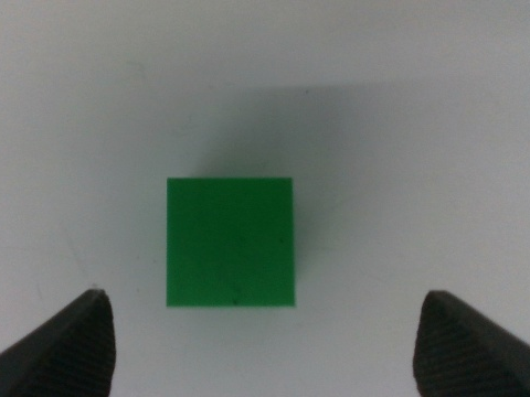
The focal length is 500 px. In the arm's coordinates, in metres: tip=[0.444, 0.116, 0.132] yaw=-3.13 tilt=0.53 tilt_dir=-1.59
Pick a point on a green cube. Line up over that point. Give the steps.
Green cube: pixel (230, 213)
Where the gripper would land: (244, 314)
Error right in the picture ≈ -0.007 m
Error up in the picture ≈ 0.040 m
Picture right, in the arm's axes = (cos(yaw), sin(yaw)) = (cos(-3.13), sin(-3.13)) = (-1.000, -0.012)
Picture up, in the arm's axes = (-sin(yaw), cos(yaw)) = (0.012, -1.000)
Move = error right × picture right + error up × picture up = -0.007 × (-1.000, -0.012) + 0.040 × (0.012, -1.000) = (0.007, -0.040) m
Goal = tip + move = (0.444, 0.116) + (0.007, -0.040) = (0.451, 0.076) m
Length of the move = √(0.007² + (-0.040)²) = 0.041 m
Lined up to begin with (within 0.02 m)? 0.041 ≥ 0.02, so no
